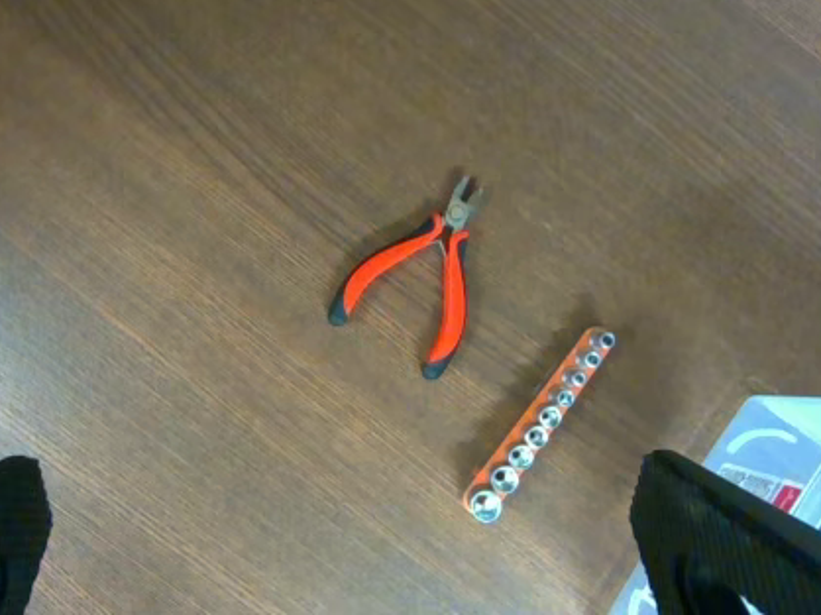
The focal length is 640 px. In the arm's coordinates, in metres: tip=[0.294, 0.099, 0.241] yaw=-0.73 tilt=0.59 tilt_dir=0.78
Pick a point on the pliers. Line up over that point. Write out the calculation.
Pliers: pixel (442, 230)
Where the gripper would land: (324, 386)
Gap right in the image ≈ 0.063 m
Gap up in the image ≈ 0.085 m
Image right, in the arm's axes = (cos(yaw), sin(yaw)) = (cos(-0.73), sin(-0.73)) = (0.745, -0.667)
Image up, in the arm's axes = (-sin(yaw), cos(yaw)) = (0.667, 0.745)
Move = gap right * image right + gap up * image up = 0.063 * (0.745, -0.667) + 0.085 * (0.667, 0.745) = (0.104, 0.021) m
Target = tip + move = (0.294, 0.099) + (0.104, 0.021) = (0.398, 0.120) m
Length of the move = sqrt(0.104^2 + 0.021^2) = 0.106 m
Lined up already (within 0.02 m)? 0.106 >= 0.02, so no
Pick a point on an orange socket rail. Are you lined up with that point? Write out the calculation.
Orange socket rail: pixel (497, 478)
Where the gripper would land: (324, 386)
Gap right in the image ≈ 0.091 m
Gap up in the image ≈ -0.046 m
Image right, in the arm's axes = (cos(yaw), sin(yaw)) = (cos(-0.73), sin(-0.73)) = (0.745, -0.667)
Image up, in the arm's axes = (-sin(yaw), cos(yaw)) = (0.667, 0.745)
Move = gap right * image right + gap up * image up = 0.091 * (0.745, -0.667) + (-0.046) * (0.667, 0.745) = (0.037, -0.095) m
Target = tip + move = (0.294, 0.099) + (0.037, -0.095) = (0.331, 0.004) m
Length of the move = sqrt(0.037^2 + (-0.095)^2) = 0.102 m
Lined up (within 0.02 m)? 0.102 >= 0.02, so no
